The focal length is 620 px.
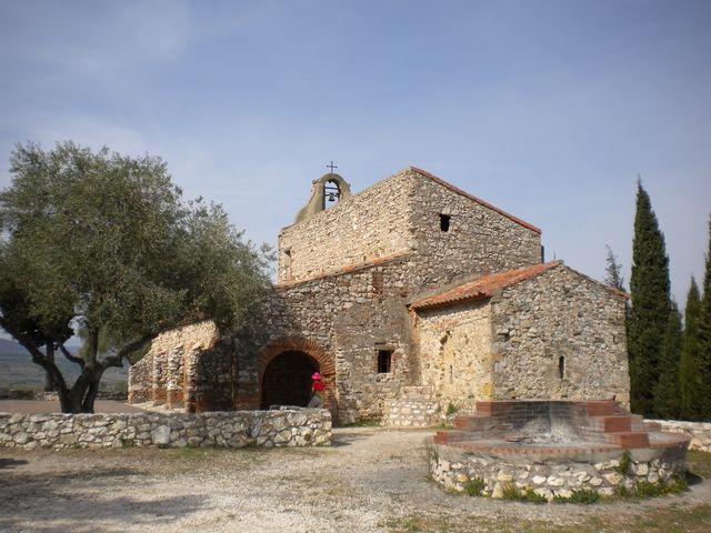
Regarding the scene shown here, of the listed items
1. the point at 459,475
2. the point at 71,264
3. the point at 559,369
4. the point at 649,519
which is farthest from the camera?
the point at 559,369

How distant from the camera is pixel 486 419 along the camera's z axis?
982cm

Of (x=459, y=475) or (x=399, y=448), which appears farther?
(x=399, y=448)

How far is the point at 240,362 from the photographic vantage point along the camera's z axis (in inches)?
657

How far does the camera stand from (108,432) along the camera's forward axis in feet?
40.0

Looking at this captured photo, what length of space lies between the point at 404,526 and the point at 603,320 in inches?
475

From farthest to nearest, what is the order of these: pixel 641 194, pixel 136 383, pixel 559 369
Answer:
1. pixel 136 383
2. pixel 641 194
3. pixel 559 369

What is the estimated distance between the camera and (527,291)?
16.3m

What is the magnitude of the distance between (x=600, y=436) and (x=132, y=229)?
9.85 metres

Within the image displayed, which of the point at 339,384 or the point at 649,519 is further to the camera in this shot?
the point at 339,384

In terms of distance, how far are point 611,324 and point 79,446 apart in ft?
45.3

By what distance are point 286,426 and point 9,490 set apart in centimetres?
556

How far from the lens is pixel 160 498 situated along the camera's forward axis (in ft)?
27.8

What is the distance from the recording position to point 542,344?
16.3 meters

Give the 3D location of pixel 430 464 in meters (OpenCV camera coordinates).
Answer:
(1.21, 3.19, 9.97)

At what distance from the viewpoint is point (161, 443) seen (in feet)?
40.6

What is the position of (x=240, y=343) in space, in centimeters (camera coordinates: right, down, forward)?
(-311, 209, 1678)

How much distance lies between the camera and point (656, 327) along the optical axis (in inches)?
794

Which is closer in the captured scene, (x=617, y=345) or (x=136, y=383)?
(x=617, y=345)

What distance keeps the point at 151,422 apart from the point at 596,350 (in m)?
11.7

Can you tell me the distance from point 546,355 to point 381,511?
964cm

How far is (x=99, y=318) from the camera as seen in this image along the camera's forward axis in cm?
1248

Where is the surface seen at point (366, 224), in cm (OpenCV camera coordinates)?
(38, -151, 2244)
